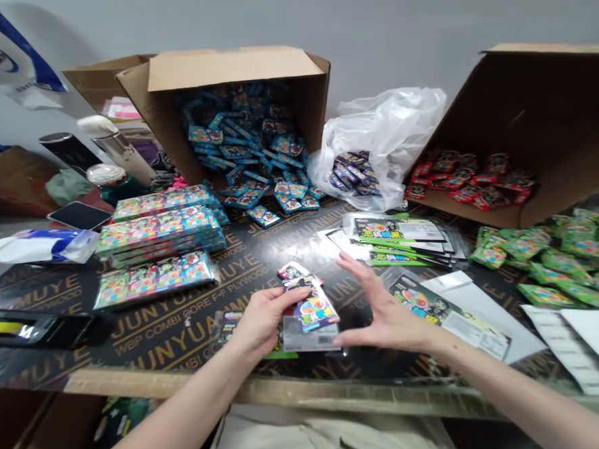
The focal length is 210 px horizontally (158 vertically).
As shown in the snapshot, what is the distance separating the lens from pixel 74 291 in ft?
1.335

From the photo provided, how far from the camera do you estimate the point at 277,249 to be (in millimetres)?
474

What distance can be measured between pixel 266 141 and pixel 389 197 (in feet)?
1.316

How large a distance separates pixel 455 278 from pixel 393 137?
39.6 centimetres

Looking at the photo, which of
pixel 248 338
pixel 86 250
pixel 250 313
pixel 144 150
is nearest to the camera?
pixel 248 338

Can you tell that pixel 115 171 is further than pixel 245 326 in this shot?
Yes

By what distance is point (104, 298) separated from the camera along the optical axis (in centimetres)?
36.4

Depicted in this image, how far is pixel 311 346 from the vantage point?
334 millimetres

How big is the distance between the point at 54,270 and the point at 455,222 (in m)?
0.930

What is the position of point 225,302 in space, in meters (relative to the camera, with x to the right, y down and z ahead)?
(-0.135, 0.188, 0.394)

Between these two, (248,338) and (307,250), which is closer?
(248,338)

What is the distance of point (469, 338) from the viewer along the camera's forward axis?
36.1cm

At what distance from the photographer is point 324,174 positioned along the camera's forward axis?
518 millimetres

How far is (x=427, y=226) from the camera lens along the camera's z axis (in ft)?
1.686

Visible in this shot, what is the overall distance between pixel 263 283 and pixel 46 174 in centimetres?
191.7

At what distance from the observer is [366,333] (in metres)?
0.244

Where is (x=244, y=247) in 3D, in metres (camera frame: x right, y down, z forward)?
(-0.125, 0.068, 0.477)

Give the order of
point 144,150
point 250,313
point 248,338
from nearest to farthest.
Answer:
point 248,338, point 250,313, point 144,150

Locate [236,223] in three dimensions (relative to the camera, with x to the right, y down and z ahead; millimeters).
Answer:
(-158, -5, 530)

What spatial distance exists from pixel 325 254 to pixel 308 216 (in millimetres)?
144

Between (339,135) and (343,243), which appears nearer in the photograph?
(343,243)

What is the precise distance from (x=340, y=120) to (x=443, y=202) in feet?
1.311

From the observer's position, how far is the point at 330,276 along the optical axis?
1.423 ft
